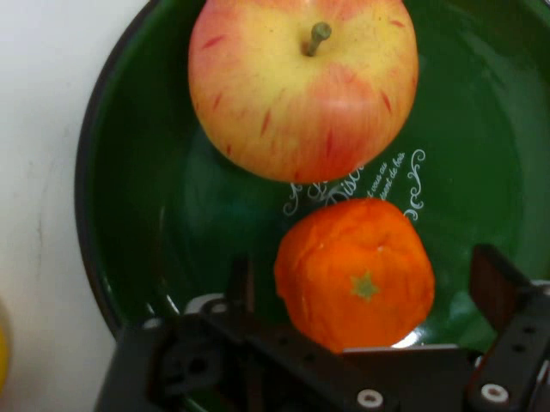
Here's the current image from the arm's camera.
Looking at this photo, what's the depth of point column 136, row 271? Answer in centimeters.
20.5 centimeters
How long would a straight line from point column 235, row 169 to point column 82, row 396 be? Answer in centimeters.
11.3 centimeters
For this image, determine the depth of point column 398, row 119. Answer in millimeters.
176 millimeters
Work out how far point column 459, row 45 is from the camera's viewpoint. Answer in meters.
0.236 meters
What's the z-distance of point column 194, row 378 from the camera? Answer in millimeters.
121 millimeters
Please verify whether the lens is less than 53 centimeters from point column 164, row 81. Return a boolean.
True
